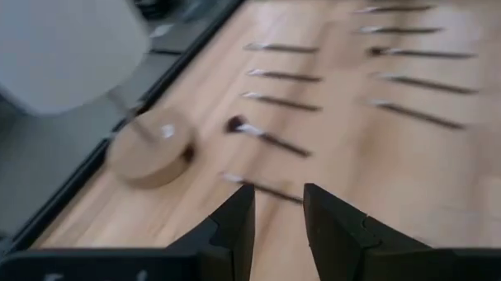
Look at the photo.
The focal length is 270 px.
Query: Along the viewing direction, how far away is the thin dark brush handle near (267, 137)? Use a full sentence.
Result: The thin dark brush handle near (267, 137) sits 40.7 centimeters from the camera.
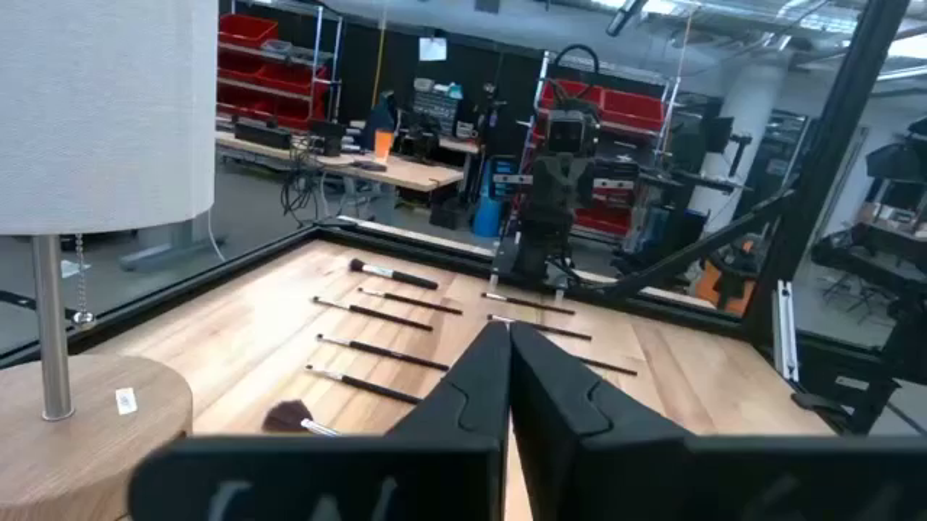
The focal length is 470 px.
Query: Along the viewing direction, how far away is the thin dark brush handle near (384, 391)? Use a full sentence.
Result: The thin dark brush handle near (384, 391) sits 41.5 centimeters from the camera.
